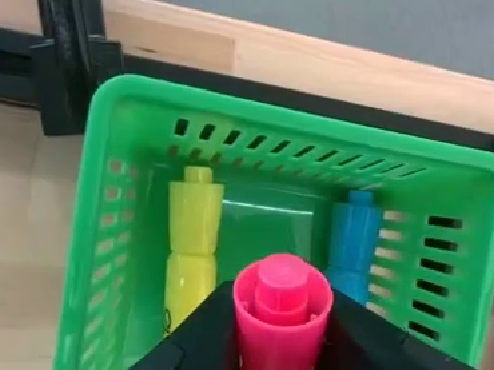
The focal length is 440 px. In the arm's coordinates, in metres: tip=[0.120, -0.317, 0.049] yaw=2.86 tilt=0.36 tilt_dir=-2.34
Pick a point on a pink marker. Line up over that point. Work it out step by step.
Pink marker: pixel (282, 326)
Going straight down, the gripper lands at: (241, 271)
Error right in the image ≈ -0.006 m (as if seen from straight overhead; perspective puts the point's pixel right of the landing spot)
Error up in the image ≈ 0.000 m
Image right, in the arm's axes = (cos(yaw), sin(yaw)) = (cos(2.86), sin(2.86)) = (-0.961, 0.278)
Image up, in the arm's axes = (-sin(yaw), cos(yaw)) = (-0.278, -0.961)
Move = error right * image right + error up * image up = -0.006 * (-0.961, 0.278) + 0.000 * (-0.278, -0.961) = (0.006, -0.002) m
Target = tip + move = (0.120, -0.317) + (0.006, -0.002) = (0.126, -0.319) m
Distance to move = sqrt(0.006^2 + (-0.002)^2) = 0.006 m
Lined up before moving (within 0.02 m)? 0.006 < 0.02, so yes
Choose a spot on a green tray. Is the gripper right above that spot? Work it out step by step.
Green tray: pixel (126, 126)
Going straight down, the gripper lands at: (241, 271)
Error right in the image ≈ -0.039 m
Error up in the image ≈ 0.045 m
Image right, in the arm's axes = (cos(yaw), sin(yaw)) = (cos(2.86), sin(2.86)) = (-0.961, 0.278)
Image up, in the arm's axes = (-sin(yaw), cos(yaw)) = (-0.278, -0.961)
Move = error right * image right + error up * image up = -0.039 * (-0.961, 0.278) + 0.045 * (-0.278, -0.961) = (0.025, -0.054) m
Target = tip + move = (0.120, -0.317) + (0.025, -0.054) = (0.145, -0.371) m
Distance to move = sqrt(0.025^2 + (-0.054)^2) = 0.060 m
Lined up (within 0.02 m)? 0.060 >= 0.02, so no
